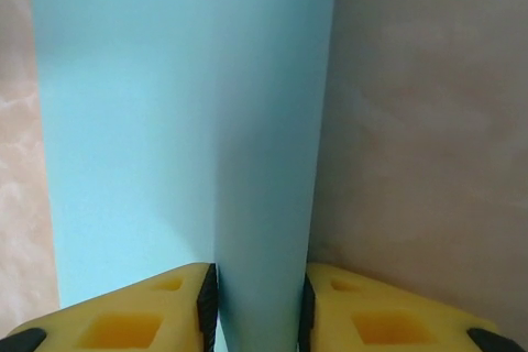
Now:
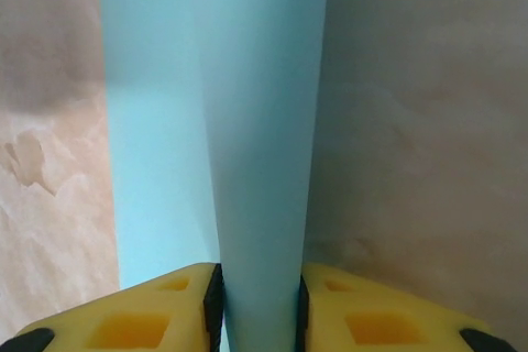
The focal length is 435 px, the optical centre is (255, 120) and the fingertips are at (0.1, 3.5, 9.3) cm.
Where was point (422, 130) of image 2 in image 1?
[391, 129]
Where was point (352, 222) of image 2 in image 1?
[321, 226]
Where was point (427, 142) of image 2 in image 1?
[396, 141]
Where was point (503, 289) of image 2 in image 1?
[475, 291]
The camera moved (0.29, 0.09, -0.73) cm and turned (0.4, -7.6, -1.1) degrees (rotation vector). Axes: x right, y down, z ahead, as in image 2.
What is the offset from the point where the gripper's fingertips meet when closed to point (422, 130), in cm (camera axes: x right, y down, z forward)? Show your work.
In image 1: (391, 129)
Lens distortion: small
Corrected for the turn = (391, 129) rotated by (-0.4, 7.6, 1.1) degrees = (457, 136)
Parallax in x = 457 - 422 = 35 px
Pixels from centre = 457 - 255 = 202 px
Depth = (focal length * move right - pixels from centre * move ahead) / parallax = (435 * 0.29 - 202 * (-0.73)) / 35 = (126.15 - (-147.46)) / 35 = 273.61 / 35 = 7.8 cm
Right of the camera = (x - centre x) * depth / focal length = (422 - 255) * 7.8 / 435 = 3.0 cm
Down from the camera = (y - centre y) * depth / focal length = (130 - 120) * 7.8 / 435 = 0.2 cm
From the fingertips = (right, down, depth) - fingertips = (3.0, 0.2, 7.8) - (0.1, 3.5, 9.3) = (2.9, -3.3, -1.5) cm
If I closed now, would that point be between the fingertips? no
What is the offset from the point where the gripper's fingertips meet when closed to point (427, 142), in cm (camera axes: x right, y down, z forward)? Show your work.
In image 1: (396, 141)
Lens distortion: small
Corrected for the turn = (396, 141) rotated by (-0.4, 7.6, 1.1) degrees = (463, 149)
Parallax in x = 463 - 427 = 36 px
Pixels from centre = 463 - 255 = 208 px
Depth = (focal length * move right - pixels from centre * move ahead) / parallax = (435 * 0.29 - 208 * (-0.73)) / 36 = (126.15 - (-151.84)) / 36 = 277.99 / 36 = 7.7 cm
Right of the camera = (x - centre x) * depth / focal length = (427 - 255) * 7.7 / 435 = 3.0 cm
Down from the camera = (y - centre y) * depth / focal length = (142 - 120) * 7.7 / 435 = 0.4 cm
From the fingertips = (right, down, depth) - fingertips = (3.0, 0.4, 7.7) - (0.1, 3.5, 9.3) = (2.9, -3.1, -1.6) cm
If I closed now, would that point be between the fingertips? no
